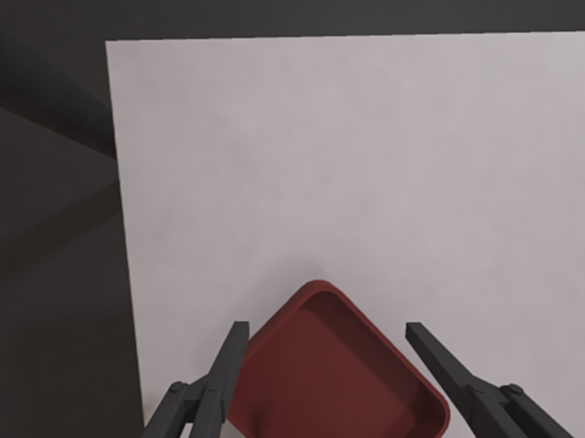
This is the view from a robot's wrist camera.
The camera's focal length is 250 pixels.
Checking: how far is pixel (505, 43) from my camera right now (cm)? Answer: 29.3
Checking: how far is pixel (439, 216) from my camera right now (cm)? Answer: 27.6
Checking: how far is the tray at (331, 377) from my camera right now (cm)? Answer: 25.3
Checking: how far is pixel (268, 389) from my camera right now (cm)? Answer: 24.5
